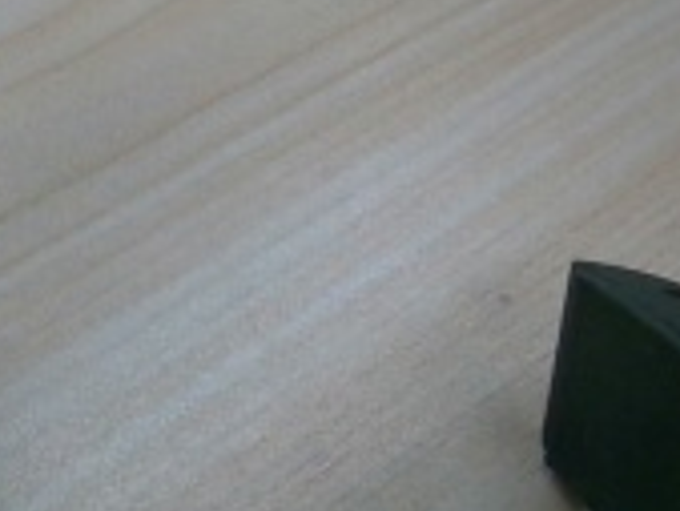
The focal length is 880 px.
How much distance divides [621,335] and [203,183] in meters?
0.061

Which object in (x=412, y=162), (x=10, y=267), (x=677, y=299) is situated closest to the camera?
(x=677, y=299)

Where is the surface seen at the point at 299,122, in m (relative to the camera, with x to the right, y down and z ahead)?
(-0.006, -0.020, 0.132)

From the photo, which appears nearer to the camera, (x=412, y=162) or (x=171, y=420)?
(x=171, y=420)

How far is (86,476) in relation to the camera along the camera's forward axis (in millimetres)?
101

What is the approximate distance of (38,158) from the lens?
4.73 inches

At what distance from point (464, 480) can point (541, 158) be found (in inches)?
2.02

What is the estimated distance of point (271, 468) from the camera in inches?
4.22

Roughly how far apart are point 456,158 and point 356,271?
2.5 centimetres

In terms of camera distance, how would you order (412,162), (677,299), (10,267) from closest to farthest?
(677,299) → (10,267) → (412,162)

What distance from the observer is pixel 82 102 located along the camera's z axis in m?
0.126

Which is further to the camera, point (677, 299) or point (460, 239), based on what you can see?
point (460, 239)

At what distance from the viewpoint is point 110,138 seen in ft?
0.407

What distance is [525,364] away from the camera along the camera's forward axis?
0.399ft

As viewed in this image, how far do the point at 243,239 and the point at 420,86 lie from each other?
4.0 cm

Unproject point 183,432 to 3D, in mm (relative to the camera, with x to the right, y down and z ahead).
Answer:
(-19, 22, 107)

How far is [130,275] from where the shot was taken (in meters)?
0.115

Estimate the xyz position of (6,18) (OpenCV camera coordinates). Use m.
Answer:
(-0.052, -0.038, 0.131)

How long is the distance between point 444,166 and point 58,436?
6.8 centimetres

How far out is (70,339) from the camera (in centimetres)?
10.9

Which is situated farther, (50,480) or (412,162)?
(412,162)

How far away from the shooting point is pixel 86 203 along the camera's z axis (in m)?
0.118

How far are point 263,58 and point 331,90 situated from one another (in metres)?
0.012
